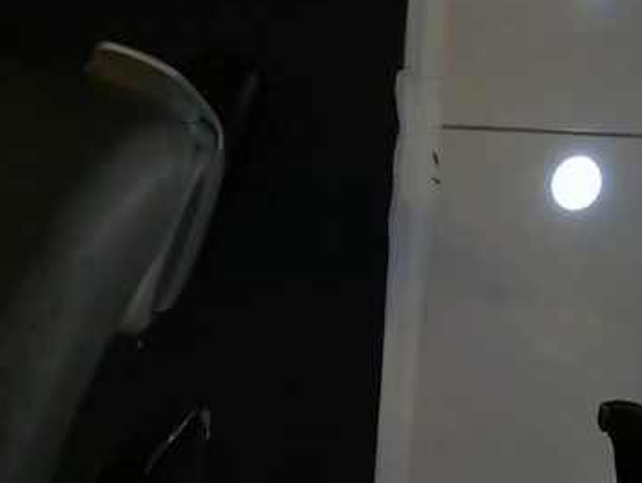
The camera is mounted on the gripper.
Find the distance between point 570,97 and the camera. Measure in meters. 0.620 meters.
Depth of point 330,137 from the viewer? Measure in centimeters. I'd say 61.0 centimeters.
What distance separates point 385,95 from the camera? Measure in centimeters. Close to 60.7 centimeters.
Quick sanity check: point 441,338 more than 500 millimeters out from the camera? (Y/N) Y
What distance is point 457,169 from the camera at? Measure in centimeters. Somewhere near 62.7 centimeters.
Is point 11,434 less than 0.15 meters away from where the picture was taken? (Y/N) Y
